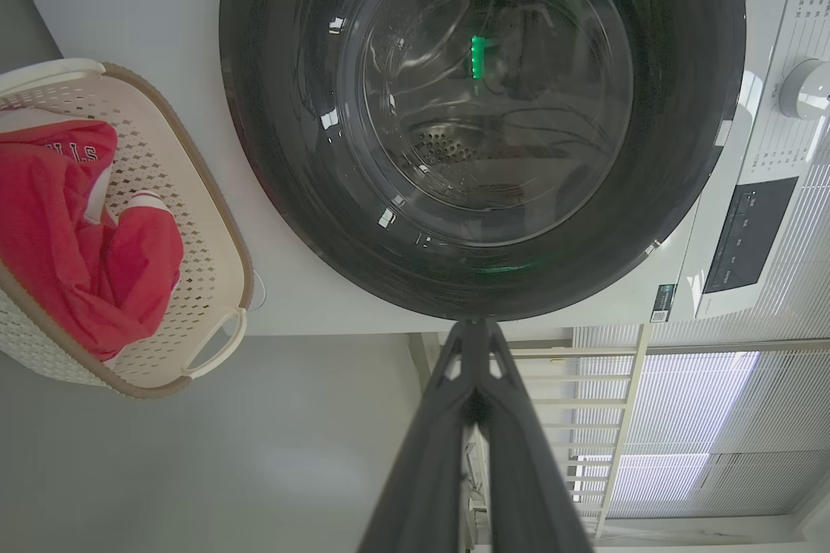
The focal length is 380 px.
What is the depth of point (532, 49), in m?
0.379
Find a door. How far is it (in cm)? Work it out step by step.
Pixel: (290, 190)
Opposite edges: (250, 160), (714, 160)
Span in pixels = 714 - 250 = 464 px
True span ≈ 45.9 cm
Distance from the camera = focal length * true span / span in pixels = 380 * 45.9 / 464 = 37.6 cm
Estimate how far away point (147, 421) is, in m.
0.450
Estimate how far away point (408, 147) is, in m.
0.441
